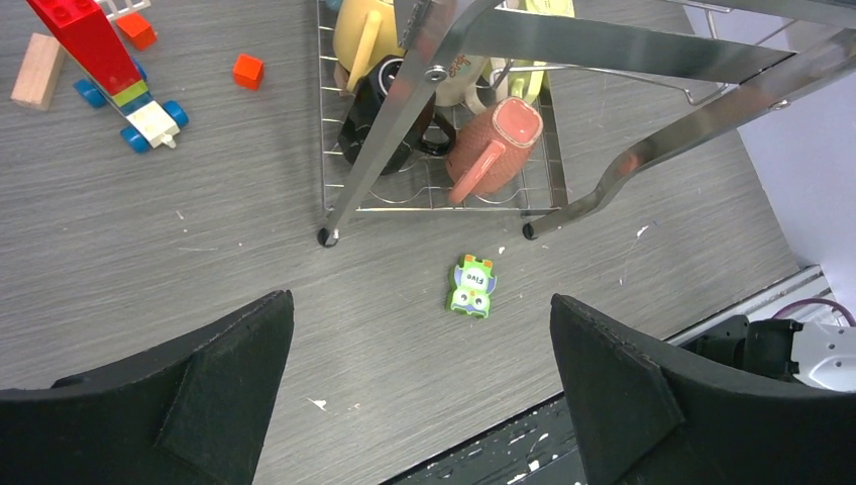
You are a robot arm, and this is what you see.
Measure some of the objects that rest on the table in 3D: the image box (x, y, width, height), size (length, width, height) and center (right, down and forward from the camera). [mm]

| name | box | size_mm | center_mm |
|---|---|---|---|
| orange cube | [233, 54, 30, 37] | [29, 27, 27] | [-203, -191, 496] |

